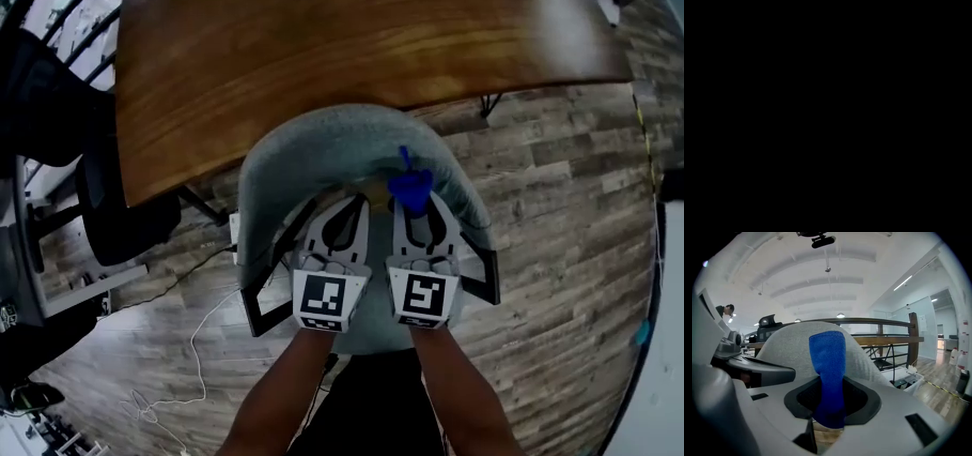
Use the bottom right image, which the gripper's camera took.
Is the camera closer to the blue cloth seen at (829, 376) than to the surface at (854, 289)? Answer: Yes
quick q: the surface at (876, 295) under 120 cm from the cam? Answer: No
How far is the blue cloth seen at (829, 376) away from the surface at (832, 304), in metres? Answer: 5.142
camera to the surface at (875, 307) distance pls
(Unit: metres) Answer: 2.519
